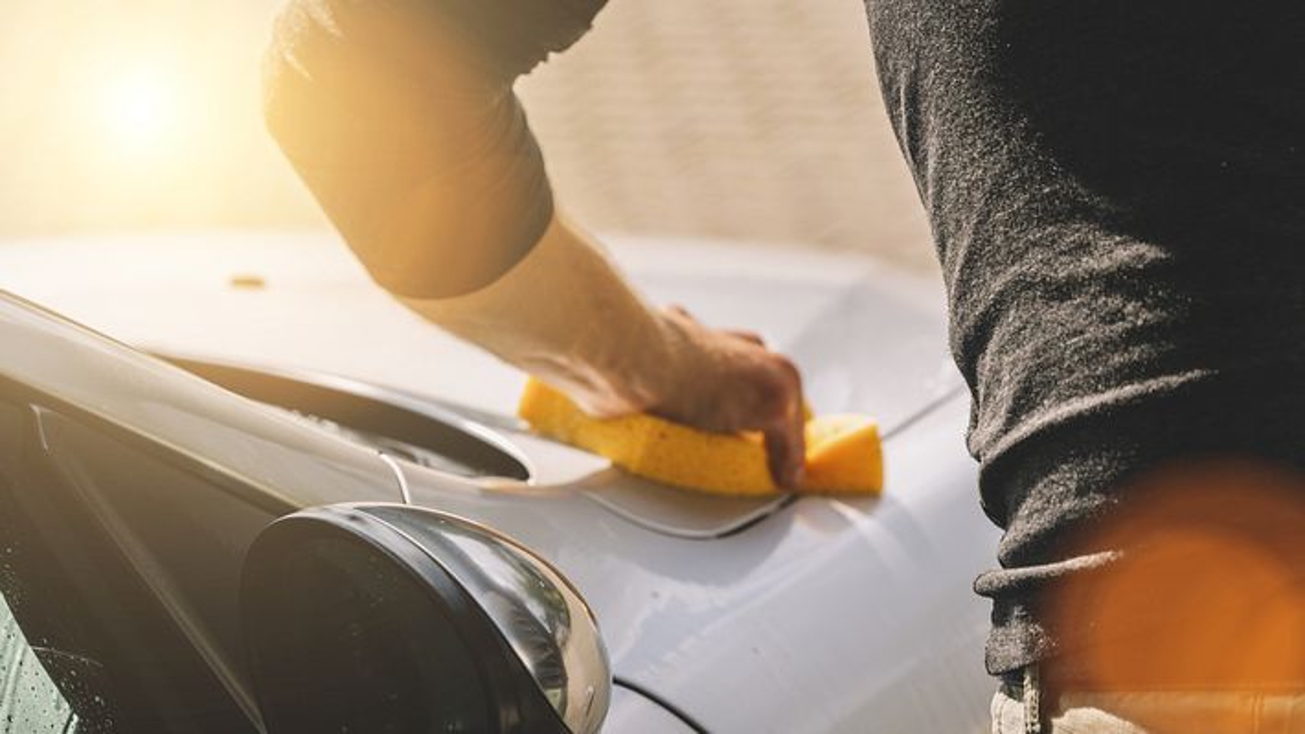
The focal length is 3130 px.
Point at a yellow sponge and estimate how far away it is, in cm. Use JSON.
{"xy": [710, 451], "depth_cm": 169.0}
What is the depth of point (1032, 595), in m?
1.351
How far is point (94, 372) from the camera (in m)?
1.342
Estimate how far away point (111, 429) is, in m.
1.334
